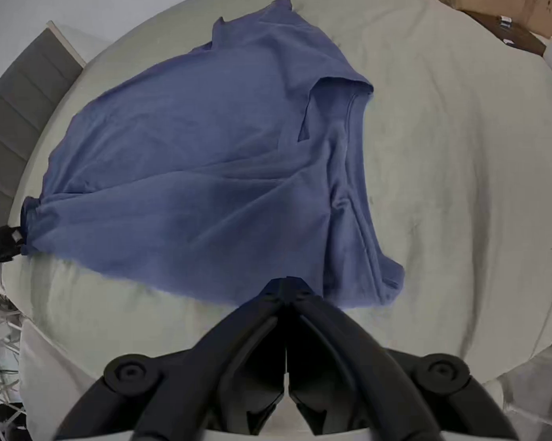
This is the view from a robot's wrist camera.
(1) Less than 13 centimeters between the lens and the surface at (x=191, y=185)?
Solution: Nope.
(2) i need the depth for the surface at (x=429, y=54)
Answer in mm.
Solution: 199 millimeters.
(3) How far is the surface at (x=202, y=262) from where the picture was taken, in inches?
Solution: 7.3 inches.
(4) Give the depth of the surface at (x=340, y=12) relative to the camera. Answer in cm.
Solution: 26.7 centimeters.
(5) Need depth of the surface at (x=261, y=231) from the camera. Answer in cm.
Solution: 17.6 centimeters.
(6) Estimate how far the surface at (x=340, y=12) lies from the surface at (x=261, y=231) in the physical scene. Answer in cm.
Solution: 40.3 centimeters.
